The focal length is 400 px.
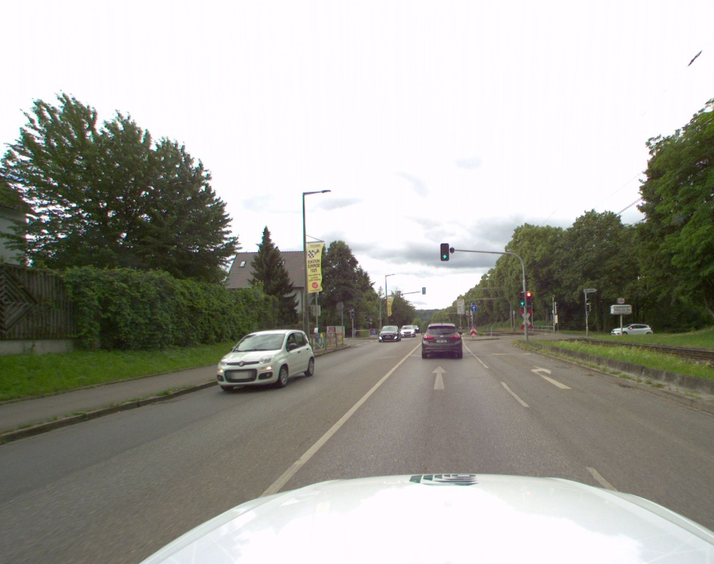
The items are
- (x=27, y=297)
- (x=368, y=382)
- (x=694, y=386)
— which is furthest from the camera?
(x=27, y=297)

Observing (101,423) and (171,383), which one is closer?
(101,423)

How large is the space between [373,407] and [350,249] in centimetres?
4530

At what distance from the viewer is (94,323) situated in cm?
1519

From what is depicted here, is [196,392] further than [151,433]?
Yes

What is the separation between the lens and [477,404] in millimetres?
7012

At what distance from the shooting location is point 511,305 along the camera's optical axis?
218 feet

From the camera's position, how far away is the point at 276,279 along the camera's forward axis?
172ft

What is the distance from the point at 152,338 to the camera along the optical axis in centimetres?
1694

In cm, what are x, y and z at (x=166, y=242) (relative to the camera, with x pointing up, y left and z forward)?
(171, 850, 2134)

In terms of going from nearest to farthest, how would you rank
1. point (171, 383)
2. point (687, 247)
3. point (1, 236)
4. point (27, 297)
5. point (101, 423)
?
point (101, 423), point (171, 383), point (27, 297), point (687, 247), point (1, 236)

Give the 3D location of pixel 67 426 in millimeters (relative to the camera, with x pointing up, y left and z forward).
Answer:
(-2556, 4914, 8054)

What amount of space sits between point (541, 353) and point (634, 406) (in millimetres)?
11137

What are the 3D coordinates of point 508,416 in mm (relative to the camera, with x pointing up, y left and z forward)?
(-2115, -2430, 5975)

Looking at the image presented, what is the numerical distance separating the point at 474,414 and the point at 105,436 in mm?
5767

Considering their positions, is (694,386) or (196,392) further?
(196,392)

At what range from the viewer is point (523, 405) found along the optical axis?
6512 millimetres

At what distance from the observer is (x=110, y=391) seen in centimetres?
1150

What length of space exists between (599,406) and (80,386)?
12286 millimetres

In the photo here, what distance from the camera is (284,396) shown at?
954 centimetres

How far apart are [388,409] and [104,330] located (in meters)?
12.7

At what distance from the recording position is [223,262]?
74.5 ft

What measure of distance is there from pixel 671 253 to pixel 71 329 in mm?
31941
